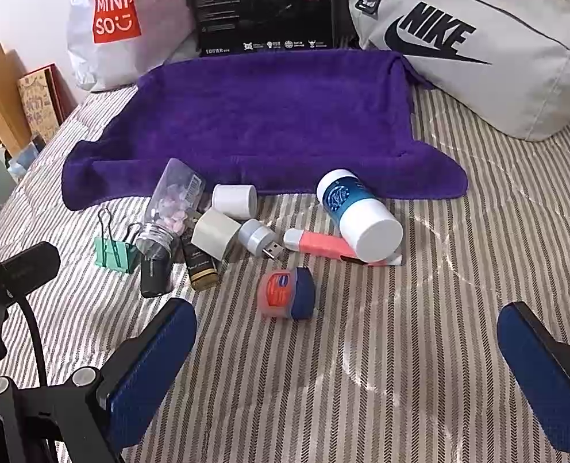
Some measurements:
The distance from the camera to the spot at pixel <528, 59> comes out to 23.7 cm.
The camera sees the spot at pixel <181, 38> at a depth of 47.3 cm.
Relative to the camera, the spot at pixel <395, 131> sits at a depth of 30.9 cm.
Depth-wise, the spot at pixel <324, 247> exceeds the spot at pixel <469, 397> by 7.7 cm.
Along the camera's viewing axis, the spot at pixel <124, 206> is 33.9 cm out.
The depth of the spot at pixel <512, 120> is 29.5 cm.
